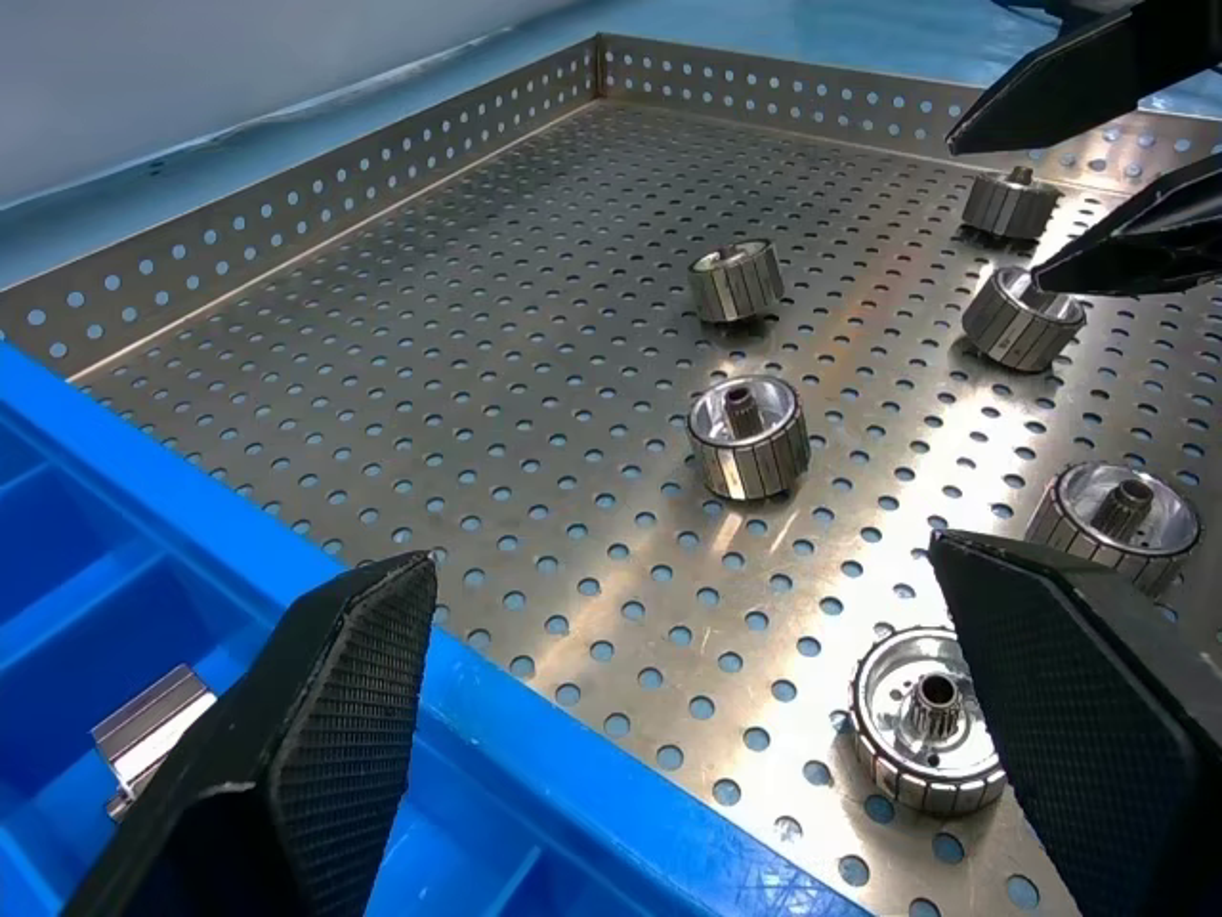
Give me the depth of the small shiny ribbed metal roller at (736, 281). (Unit: cm) No need to be exact.
30
Determine whether the small shiny ribbed metal roller at (736, 281) is narrower than 5 cm.
Yes.
